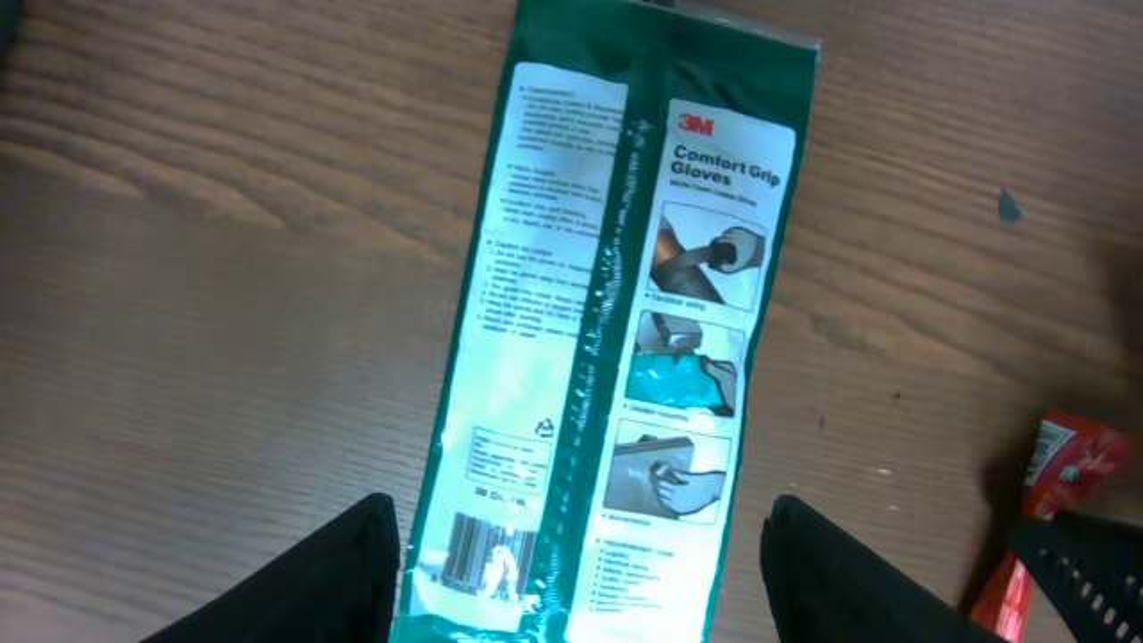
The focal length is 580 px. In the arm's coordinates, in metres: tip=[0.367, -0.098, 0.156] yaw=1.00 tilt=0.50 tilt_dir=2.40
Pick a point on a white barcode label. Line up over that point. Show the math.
White barcode label: at (1054, 434)
Going straight down, the gripper lands at: (540, 414)
Offset right in the picture ≈ 0.234 m
Offset up in the picture ≈ -0.011 m
Picture right, in the arm's axes = (cos(yaw), sin(yaw)) = (cos(1.00), sin(1.00)) = (0.540, 0.841)
Picture up, in the arm's axes = (-sin(yaw), cos(yaw)) = (-0.841, 0.540)
Move = offset right × picture right + offset up × picture up = 0.234 × (0.540, 0.841) + (-0.011) × (-0.841, 0.540) = (0.136, 0.191) m
Target = tip + move = (0.367, -0.098) + (0.136, 0.191) = (0.503, 0.093) m
Distance to move = √(0.136² + 0.191²) = 0.234 m
Lined up before the move (within 0.02 m)? 0.234 ≥ 0.02, so no
